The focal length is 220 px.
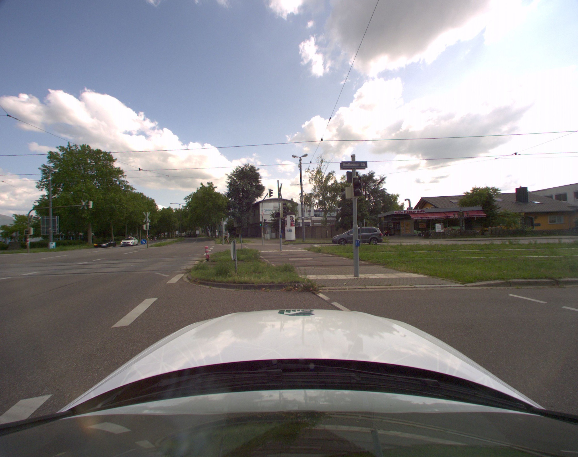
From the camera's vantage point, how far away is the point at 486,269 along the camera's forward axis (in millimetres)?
6675

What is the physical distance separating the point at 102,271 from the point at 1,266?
924 cm

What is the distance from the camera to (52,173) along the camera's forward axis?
3540 centimetres

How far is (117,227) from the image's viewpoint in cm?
6349

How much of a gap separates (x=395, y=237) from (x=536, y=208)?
2296 centimetres

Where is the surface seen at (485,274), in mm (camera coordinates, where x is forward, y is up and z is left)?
(5818, -1248, -5172)

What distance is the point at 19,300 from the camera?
17.3 ft

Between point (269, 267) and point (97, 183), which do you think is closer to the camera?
point (269, 267)

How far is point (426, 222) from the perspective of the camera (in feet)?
124

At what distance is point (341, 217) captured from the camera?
33708 mm

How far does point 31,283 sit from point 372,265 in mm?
12054

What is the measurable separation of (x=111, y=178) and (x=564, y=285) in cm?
5408

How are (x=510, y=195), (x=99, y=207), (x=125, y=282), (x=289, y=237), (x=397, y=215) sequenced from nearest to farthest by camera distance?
1. (x=125, y=282)
2. (x=289, y=237)
3. (x=397, y=215)
4. (x=99, y=207)
5. (x=510, y=195)

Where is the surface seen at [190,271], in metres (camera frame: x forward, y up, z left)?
(8.13, -1.66, 3.85)

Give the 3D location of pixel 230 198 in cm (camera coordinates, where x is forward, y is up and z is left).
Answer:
(5342, 694, 1536)

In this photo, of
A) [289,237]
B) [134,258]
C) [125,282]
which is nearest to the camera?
[125,282]

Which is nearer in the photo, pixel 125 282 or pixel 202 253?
pixel 125 282

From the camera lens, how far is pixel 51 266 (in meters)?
11.8

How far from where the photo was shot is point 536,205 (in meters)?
34.6

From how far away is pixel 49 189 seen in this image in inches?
1456

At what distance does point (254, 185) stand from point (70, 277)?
4565cm

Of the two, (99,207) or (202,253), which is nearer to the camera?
(202,253)

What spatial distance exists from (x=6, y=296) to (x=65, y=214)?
134 feet
